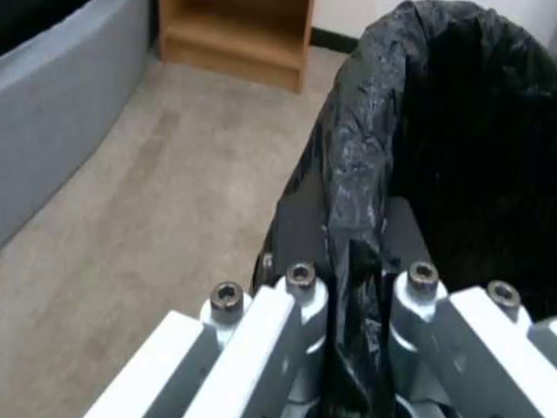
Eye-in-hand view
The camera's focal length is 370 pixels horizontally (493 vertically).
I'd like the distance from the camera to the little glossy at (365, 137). 4.5 inches
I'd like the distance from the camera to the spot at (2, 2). 21.1 inches
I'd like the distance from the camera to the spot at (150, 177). 28.6 inches
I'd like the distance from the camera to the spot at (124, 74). 32.8 inches
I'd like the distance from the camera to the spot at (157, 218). 26.1 inches
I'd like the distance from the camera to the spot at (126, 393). 2.6 inches
